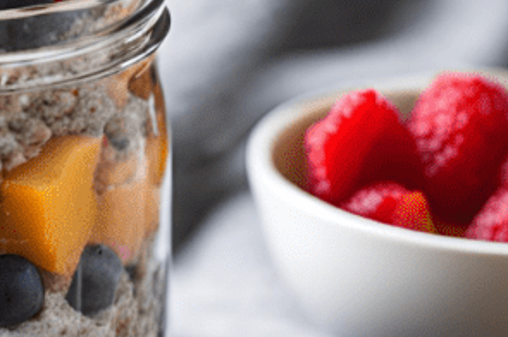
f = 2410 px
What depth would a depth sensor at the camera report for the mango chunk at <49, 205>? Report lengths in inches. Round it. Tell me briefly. The distance between the lens and the mango chunk at <49, 205> is 12 in.
